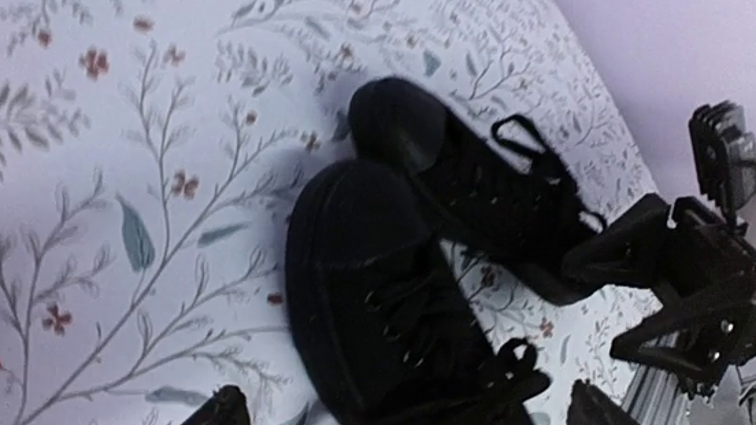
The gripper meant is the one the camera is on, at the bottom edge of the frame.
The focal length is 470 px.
Measured left/right from the fingertips, the shoe near (401, 363) sits 0.003 meters to the left.
According to the wrist camera, the floral cloth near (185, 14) sits relative to the claw's center line at 0.069 meters up.
I need to move sideways to line up with the floral cloth, and the move is 0.131 meters to the left.
The remaining forward travel before the fingers are even with the floral cloth is 0.195 meters.
The fingertips would draw level with the shoe near (401, 363) after a forward move of 0.082 meters.
